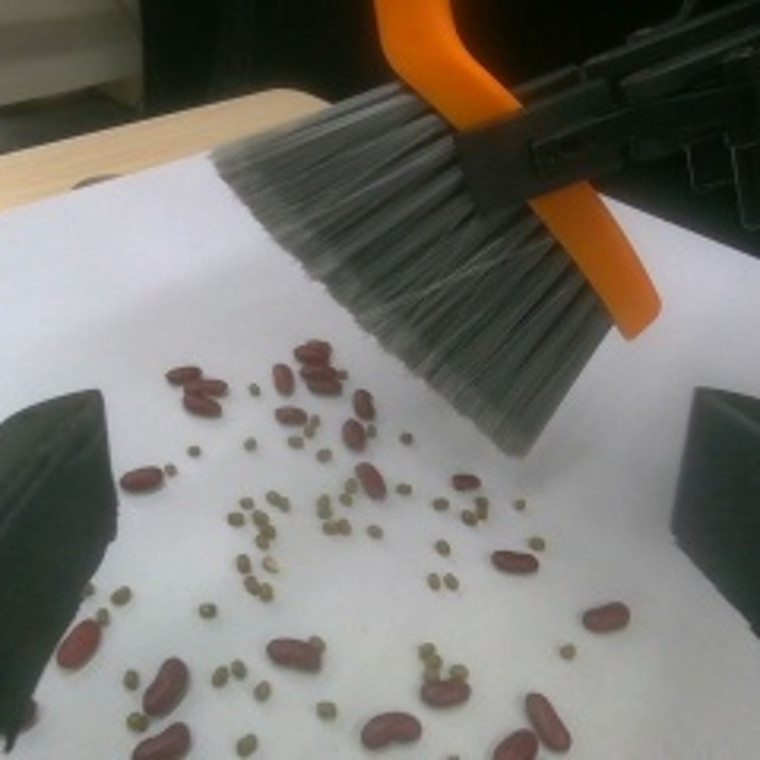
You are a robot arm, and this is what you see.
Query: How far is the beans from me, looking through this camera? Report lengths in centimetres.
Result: 24.4 centimetres.
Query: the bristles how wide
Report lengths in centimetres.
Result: 4.9 centimetres.
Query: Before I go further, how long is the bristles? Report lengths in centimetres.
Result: 11.9 centimetres.
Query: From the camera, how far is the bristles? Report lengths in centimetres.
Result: 19.9 centimetres.
